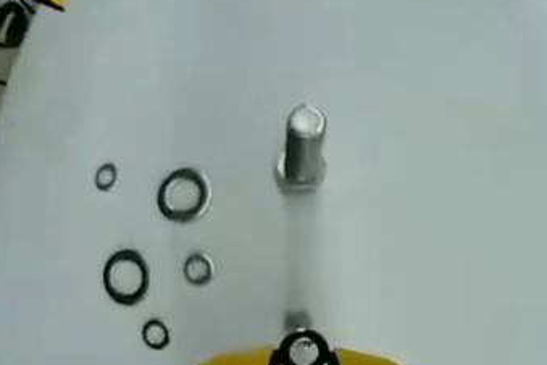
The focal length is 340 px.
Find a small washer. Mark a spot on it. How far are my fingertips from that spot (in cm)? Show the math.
Where the fingertips would meet: pixel (299, 358), depth ≈ 12.5 cm
Small washer: pixel (186, 175), depth ≈ 21.2 cm
Ahead = object depth - fingertip depth = 21.2 - 12.5 = 8.7 cm
Right of the fingertips ≈ -7.0 cm
Down from the fingertips ≈ -7.9 cm
Distance = sqrt(ahead^2 + right^2 + down^2) = sqrt(8.7^2 + (-7.0)^2 + (-7.9)^2) = 13.7 cm
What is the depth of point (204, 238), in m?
0.201
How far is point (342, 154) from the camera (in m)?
0.220
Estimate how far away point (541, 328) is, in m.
0.188
